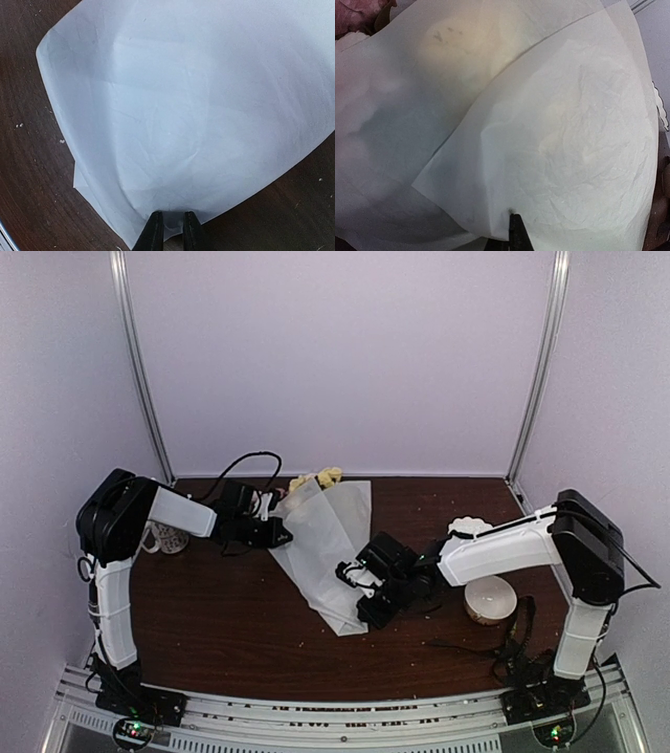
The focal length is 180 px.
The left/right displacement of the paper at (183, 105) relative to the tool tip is 0.2 in to the right.
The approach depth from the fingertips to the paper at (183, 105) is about 1.3 in.
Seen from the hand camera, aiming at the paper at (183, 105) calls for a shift up.
